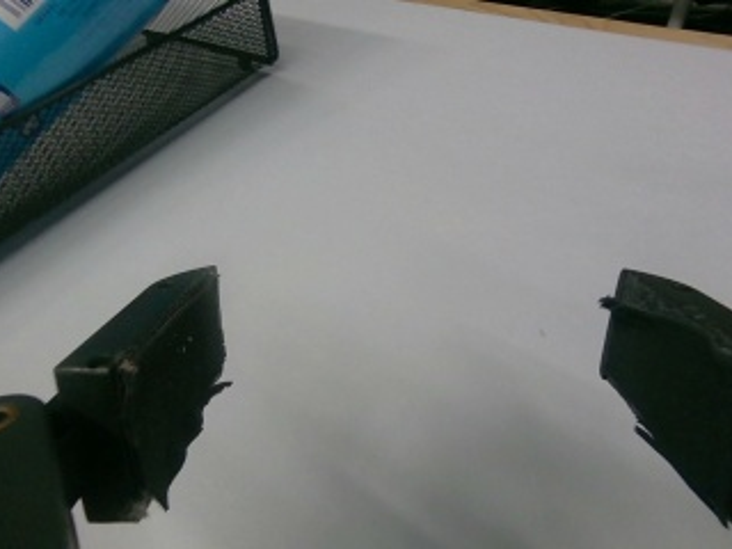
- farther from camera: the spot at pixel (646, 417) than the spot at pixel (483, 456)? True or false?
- false
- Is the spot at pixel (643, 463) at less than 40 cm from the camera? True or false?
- true
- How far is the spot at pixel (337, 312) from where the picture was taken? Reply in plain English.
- In camera coordinates, the spot at pixel (337, 312) has a depth of 21.5 cm.
